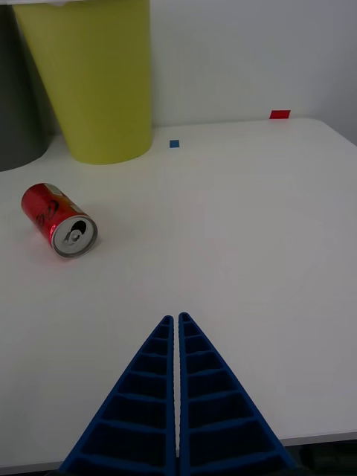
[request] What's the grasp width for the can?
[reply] Around 4.7 cm
